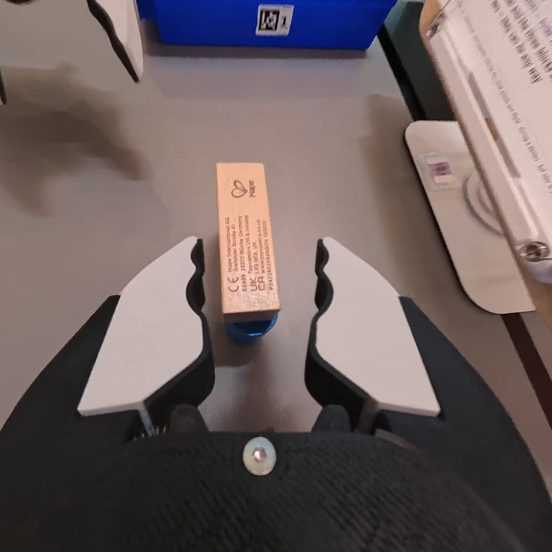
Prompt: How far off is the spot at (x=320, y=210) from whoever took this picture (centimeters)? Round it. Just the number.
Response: 28

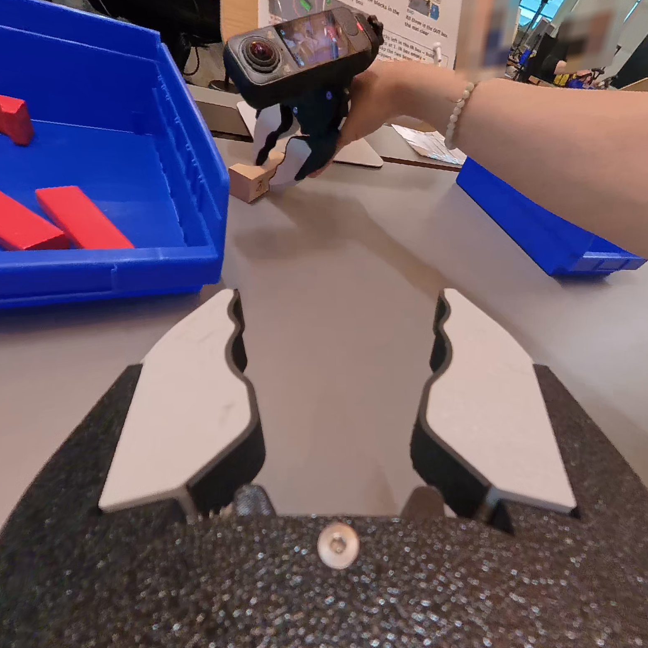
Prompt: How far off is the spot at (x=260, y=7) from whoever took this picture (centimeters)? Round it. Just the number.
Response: 35

